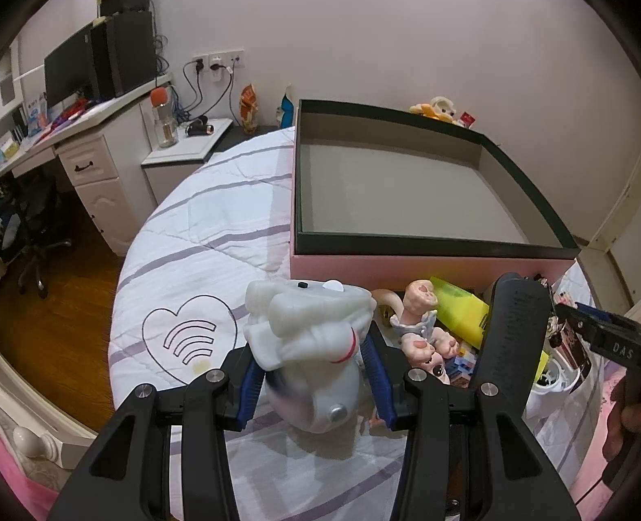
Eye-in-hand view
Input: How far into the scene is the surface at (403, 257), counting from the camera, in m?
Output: 0.136 m
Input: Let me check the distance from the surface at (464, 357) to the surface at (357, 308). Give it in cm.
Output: 9.2 cm
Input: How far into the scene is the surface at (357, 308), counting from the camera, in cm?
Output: 9.1 cm
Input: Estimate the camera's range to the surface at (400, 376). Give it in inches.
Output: 3.0 in
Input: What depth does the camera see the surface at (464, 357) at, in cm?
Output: 12.7 cm
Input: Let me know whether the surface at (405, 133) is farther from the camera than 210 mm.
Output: yes
